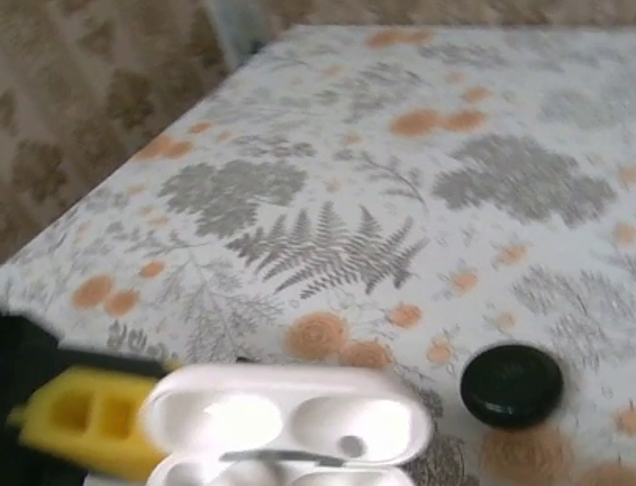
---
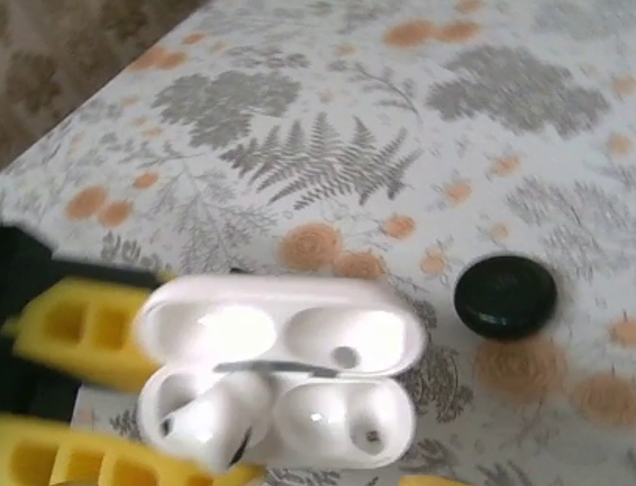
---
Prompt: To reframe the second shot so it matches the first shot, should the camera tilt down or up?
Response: Up

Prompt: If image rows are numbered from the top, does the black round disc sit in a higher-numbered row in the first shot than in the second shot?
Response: Yes

